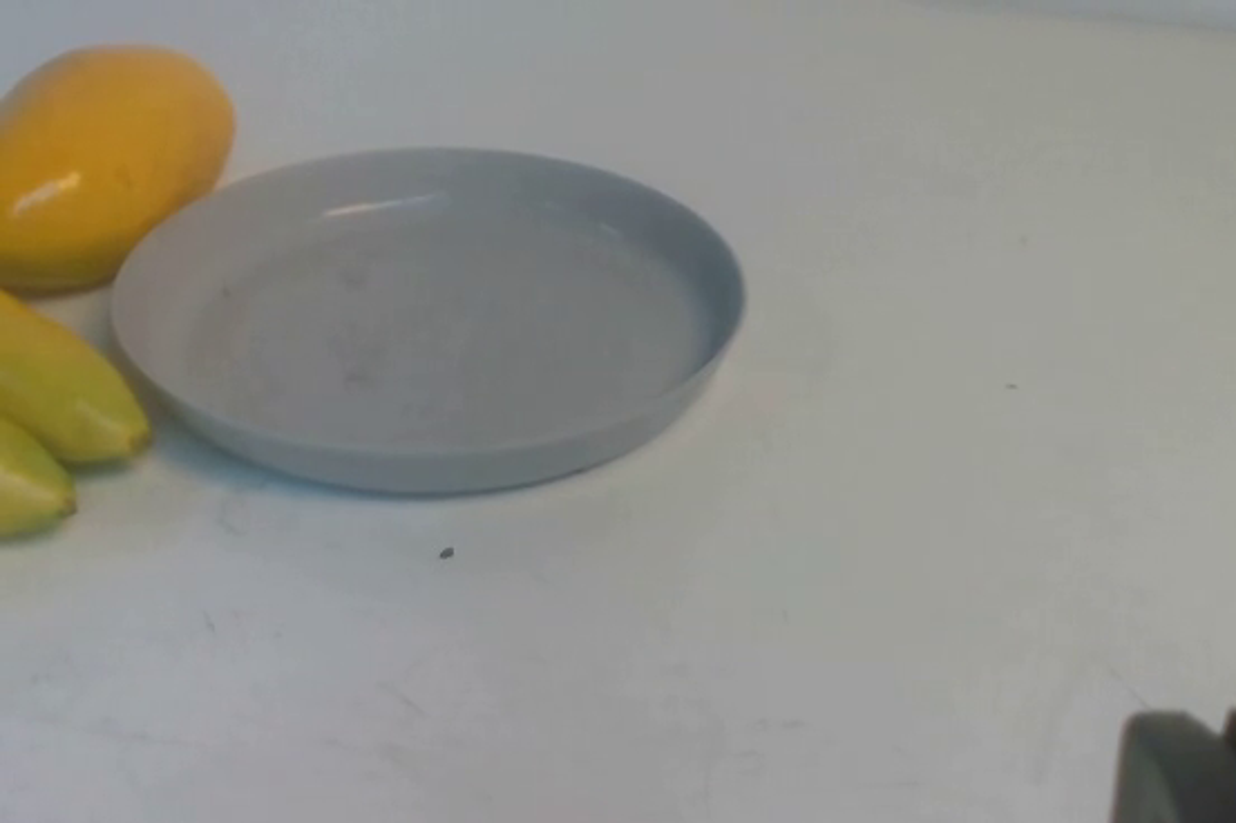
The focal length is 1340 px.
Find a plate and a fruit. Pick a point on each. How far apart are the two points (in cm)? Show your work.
Plate: at (398, 318), depth: about 45.3 cm
Fruit: at (117, 135), depth: about 45.1 cm
Offset across the image: about 11.0 cm
Depth offset = 45.3 - 45.1 = 0.2 cm
Distance = sqrt(offset across the image^2 + depth offset^2) = sqrt(11.0^2 + 0.2^2) = 11.0 cm
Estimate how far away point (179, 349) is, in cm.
42.7
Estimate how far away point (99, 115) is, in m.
0.45
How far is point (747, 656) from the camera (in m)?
0.35
